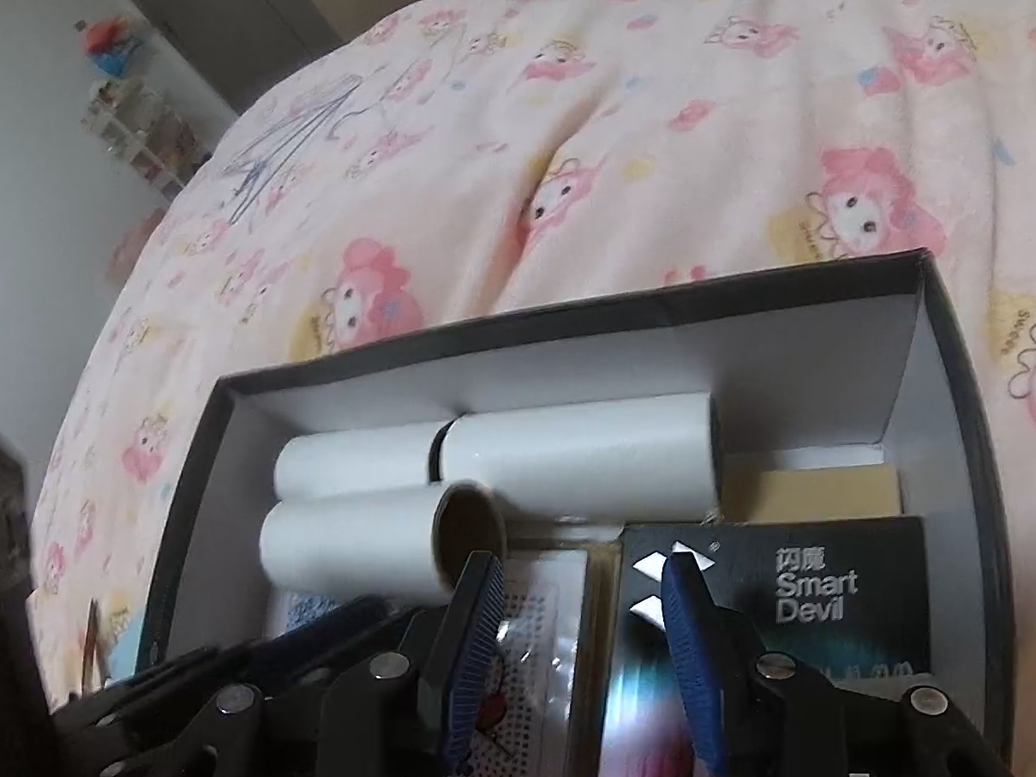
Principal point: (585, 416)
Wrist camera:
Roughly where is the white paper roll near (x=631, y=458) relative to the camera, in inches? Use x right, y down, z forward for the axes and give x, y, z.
0.6, 0.4, 6.6
